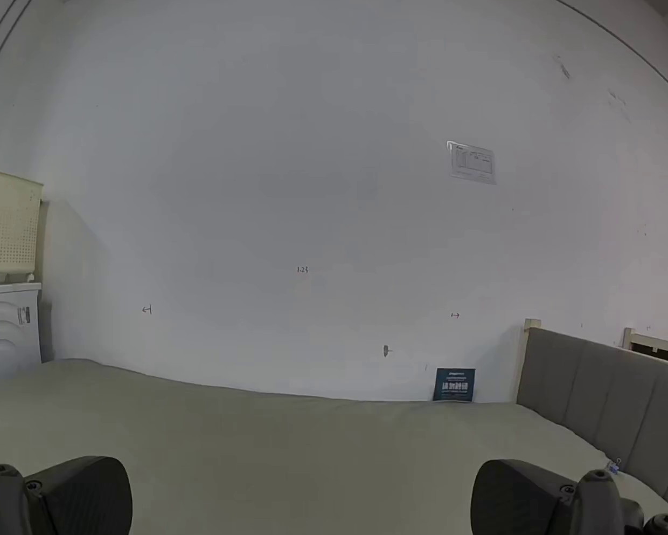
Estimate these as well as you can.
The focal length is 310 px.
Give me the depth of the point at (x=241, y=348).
Around 110.8 cm.
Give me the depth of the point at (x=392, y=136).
Around 118.6 cm.
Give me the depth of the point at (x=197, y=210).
Around 113.8 cm.
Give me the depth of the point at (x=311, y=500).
Around 46.0 cm.
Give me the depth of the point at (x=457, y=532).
Around 37.0 cm.
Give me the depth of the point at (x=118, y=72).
Around 116.5 cm.
